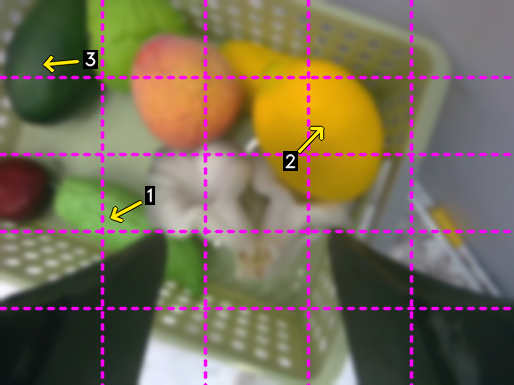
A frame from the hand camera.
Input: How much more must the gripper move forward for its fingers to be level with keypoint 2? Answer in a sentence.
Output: Along the gripper's pointing direction, keypoint 2 lies ahead of the fingertips by 42 mm.
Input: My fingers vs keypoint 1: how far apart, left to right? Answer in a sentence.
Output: The lateral shift required before the jaws line up with keypoint 1 is 97 mm left.
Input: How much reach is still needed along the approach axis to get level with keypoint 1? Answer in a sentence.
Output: The along-axis distance from the fingertips to keypoint 1 works out to 50 mm.
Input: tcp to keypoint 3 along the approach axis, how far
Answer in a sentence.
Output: The forward offset of keypoint 3 from the gripper's fingertips along the tool axis is 123 mm.
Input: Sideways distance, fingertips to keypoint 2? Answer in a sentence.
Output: The lateral offset of keypoint 2 from the gripper fingertips is 37 mm right.
